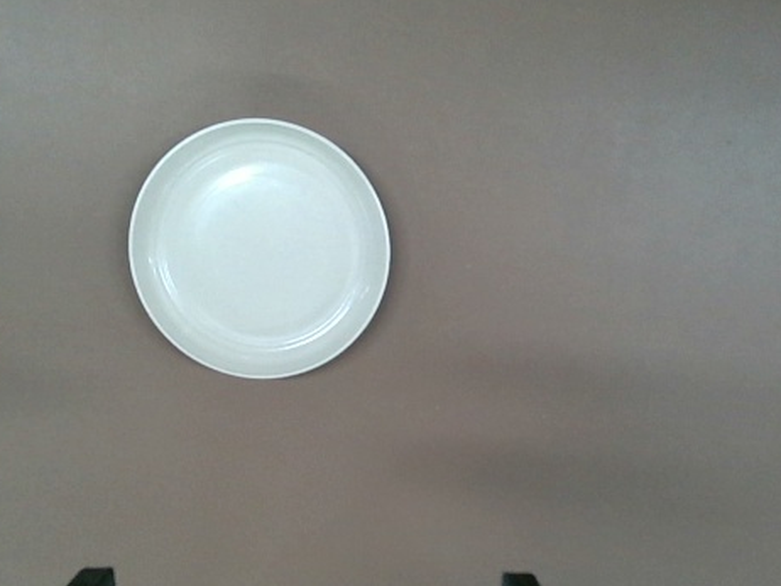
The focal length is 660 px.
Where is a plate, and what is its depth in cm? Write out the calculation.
Pixel: (261, 244)
Edge pixels: (129, 248), (389, 248)
Size in the image = 389 - 129 = 260 px
Actual size: about 19.9 cm
Depth = focal length * actual size / size in the image = 660 * 19.9 / 260 = 50.5 cm
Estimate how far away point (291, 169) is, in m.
0.50
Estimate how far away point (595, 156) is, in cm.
51.5
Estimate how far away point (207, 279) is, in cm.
52.2
